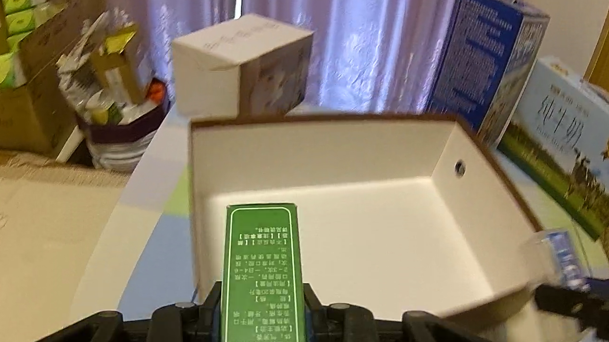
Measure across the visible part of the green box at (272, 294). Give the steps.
True span ≈ 2.9 cm
Edges: (222, 294), (304, 294)
Span in pixels = 304 − 222 = 82 px
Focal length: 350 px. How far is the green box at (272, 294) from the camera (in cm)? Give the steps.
Depth = focal length × true span / span in pixels = 350 × 2.9 / 82 = 12.4 cm
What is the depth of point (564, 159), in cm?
43.1
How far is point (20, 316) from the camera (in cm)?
55.9
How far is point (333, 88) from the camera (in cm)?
143.9
